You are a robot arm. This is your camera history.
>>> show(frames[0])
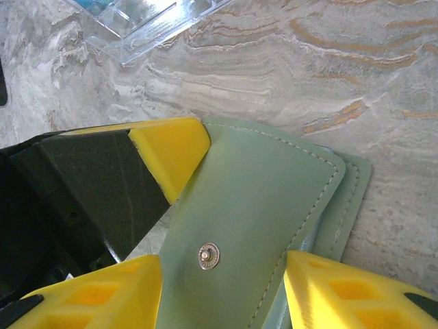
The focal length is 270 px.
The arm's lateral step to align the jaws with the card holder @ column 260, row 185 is 1.5 cm to the right.
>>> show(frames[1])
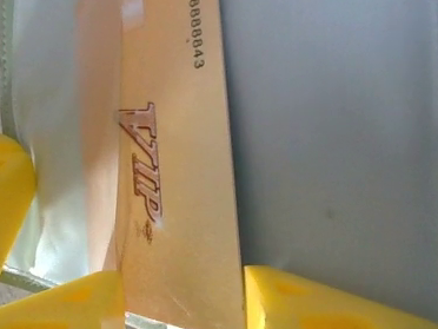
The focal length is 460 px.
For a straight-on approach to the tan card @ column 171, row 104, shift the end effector 0.3 cm to the left and 2.9 cm up.
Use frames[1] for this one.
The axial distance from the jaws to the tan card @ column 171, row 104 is 2.9 cm.
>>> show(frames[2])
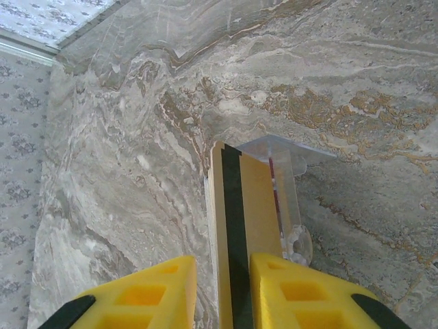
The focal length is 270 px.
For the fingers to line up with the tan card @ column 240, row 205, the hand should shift 0.6 cm to the right.
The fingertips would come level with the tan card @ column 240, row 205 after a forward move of 1.3 cm.
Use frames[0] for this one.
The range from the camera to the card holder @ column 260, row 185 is 10.8 cm.
